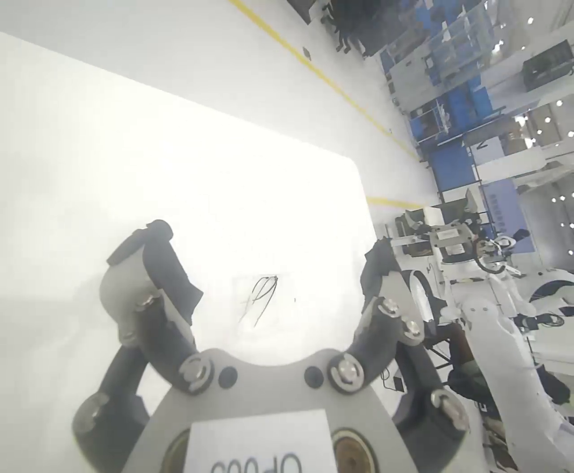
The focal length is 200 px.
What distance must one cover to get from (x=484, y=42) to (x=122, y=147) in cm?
614.1

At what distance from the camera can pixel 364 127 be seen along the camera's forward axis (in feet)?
10.285

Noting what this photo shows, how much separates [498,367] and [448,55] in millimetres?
5793

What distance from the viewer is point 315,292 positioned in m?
0.458

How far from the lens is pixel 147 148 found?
281 mm

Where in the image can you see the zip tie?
[272,290]

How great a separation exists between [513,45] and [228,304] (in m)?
6.342

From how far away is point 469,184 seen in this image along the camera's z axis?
4781 millimetres

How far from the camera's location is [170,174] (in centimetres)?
29.3

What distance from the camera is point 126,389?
70 mm

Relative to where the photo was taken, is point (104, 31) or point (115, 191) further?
point (104, 31)

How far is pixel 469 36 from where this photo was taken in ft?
11.845

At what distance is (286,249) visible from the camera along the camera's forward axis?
42.4cm

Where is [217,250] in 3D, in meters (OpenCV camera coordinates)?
(-0.093, 0.025, 0.315)

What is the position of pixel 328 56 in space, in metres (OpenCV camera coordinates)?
(0.737, -2.492, 2.786)

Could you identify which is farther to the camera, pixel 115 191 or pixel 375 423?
pixel 115 191

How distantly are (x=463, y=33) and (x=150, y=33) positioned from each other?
5452 mm

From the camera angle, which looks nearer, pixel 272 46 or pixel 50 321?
pixel 50 321
